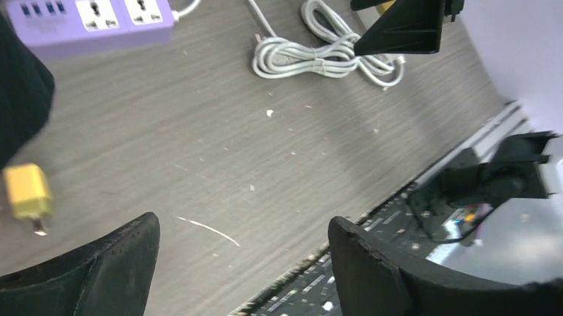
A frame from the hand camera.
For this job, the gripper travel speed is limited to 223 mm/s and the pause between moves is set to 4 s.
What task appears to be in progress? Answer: Possibly handling plugs and a power strip
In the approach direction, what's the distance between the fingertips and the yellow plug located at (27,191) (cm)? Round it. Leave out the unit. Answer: 9
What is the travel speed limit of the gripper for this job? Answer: The gripper travel speed is limited to 223 mm/s.
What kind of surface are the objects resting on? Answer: They are resting on a grey-brown surface with scattered pale specks and marks.
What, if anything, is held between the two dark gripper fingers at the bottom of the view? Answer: Nothing visible
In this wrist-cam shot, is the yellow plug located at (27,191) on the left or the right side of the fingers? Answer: left
